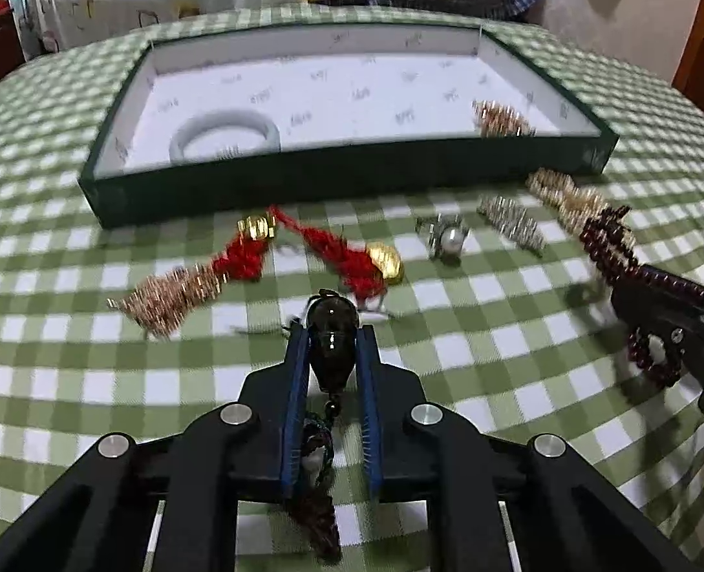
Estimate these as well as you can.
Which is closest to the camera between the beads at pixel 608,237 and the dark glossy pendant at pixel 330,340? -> The dark glossy pendant
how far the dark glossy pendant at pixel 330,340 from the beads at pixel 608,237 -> 12.7 cm
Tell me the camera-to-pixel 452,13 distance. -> 85.4 cm
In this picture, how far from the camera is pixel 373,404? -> 9.0 cm
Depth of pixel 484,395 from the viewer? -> 14.6 cm
